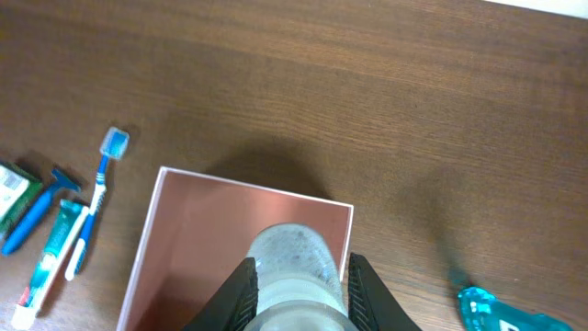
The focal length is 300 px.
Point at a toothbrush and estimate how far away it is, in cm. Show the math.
Location: (115, 142)
Endpoints: (65, 273), (120, 130)
Size in pixels = √((120 − 65)² + (273 − 130)²) = 153 px
True size ≈ 18.4 cm
Distance from the camera = focal length × true size ÷ size in pixels = 300 × 18.4 ÷ 153 = 36.1 cm
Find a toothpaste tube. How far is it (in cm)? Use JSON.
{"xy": [72, 215], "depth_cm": 36.4}
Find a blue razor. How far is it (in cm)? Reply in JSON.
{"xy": [31, 220], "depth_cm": 35.9}
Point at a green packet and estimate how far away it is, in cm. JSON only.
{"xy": [21, 187], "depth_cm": 35.1}
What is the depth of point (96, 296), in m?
0.358
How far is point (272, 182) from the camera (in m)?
0.381
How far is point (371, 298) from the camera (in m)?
0.067
